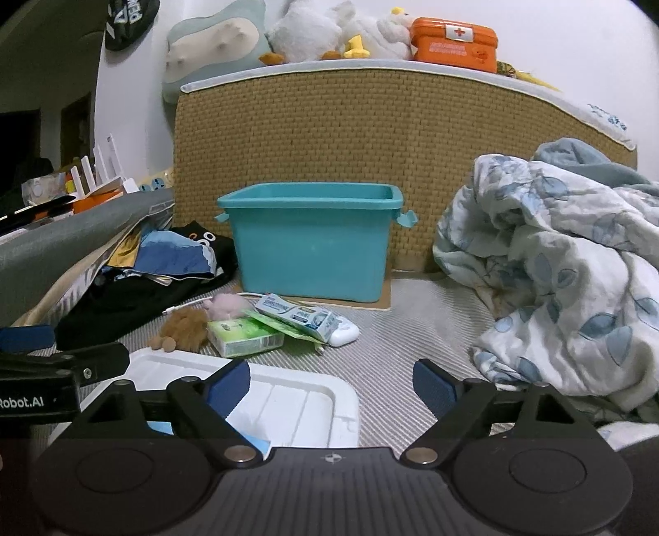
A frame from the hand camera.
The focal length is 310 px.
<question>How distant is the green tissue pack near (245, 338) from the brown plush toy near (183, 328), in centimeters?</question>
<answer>The brown plush toy near (183, 328) and the green tissue pack near (245, 338) sit about 7.7 cm from each other.</answer>
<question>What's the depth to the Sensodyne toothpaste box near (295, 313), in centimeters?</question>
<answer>Seen from the camera, the Sensodyne toothpaste box near (295, 313) lies at a depth of 35.9 cm.</answer>
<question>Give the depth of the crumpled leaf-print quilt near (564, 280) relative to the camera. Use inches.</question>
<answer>The crumpled leaf-print quilt near (564, 280) is at a depth of 9.4 in.</answer>
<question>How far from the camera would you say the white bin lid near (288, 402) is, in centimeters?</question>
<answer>The z-distance from the camera to the white bin lid near (288, 402) is 25.4 cm.</answer>
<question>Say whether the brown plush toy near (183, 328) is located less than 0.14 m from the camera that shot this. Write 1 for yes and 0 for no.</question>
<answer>0</answer>
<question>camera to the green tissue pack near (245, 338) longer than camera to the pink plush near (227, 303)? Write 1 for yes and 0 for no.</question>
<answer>0</answer>
